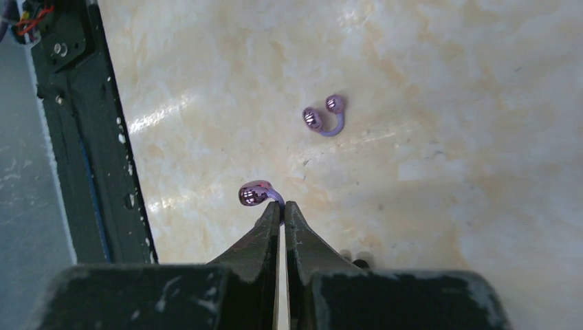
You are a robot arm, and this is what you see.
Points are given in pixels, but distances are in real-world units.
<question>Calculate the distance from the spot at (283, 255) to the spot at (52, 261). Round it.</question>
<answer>That's roughly 41 centimetres.</answer>
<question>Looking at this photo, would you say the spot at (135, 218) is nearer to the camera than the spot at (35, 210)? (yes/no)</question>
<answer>Yes.</answer>
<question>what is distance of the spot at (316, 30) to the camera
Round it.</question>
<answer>It's 21 centimetres away.</answer>
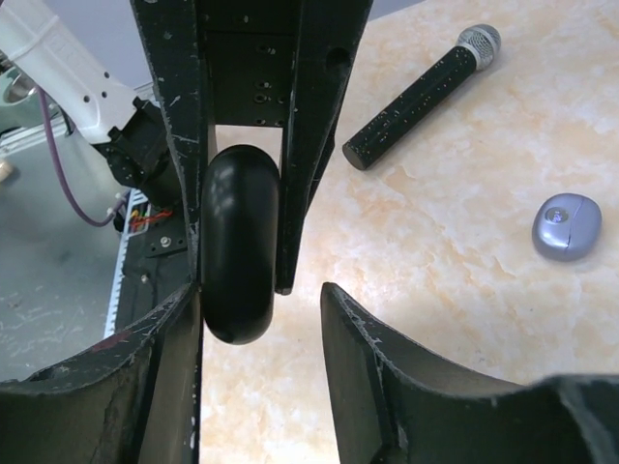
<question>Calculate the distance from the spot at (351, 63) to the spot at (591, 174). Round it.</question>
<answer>That's roughly 39 centimetres.</answer>
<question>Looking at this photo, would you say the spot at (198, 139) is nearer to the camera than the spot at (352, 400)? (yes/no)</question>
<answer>No.</answer>
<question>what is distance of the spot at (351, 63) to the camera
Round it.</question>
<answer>It's 13 centimetres away.</answer>
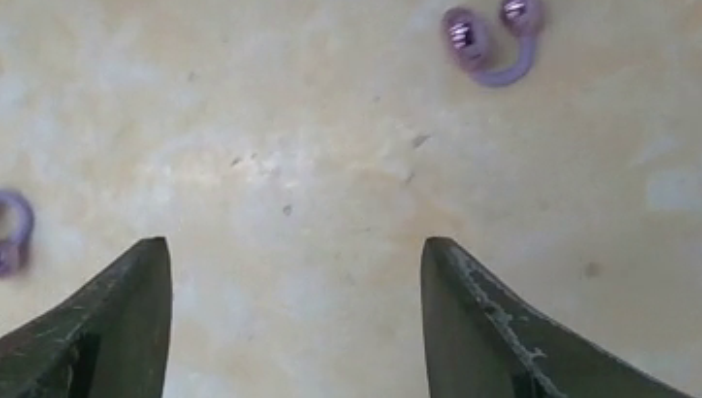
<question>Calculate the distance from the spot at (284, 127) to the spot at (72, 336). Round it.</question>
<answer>That's roughly 17 centimetres.</answer>
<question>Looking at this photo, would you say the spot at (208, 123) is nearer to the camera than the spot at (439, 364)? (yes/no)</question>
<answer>No.</answer>
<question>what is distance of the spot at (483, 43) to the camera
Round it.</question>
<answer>It's 24 centimetres away.</answer>
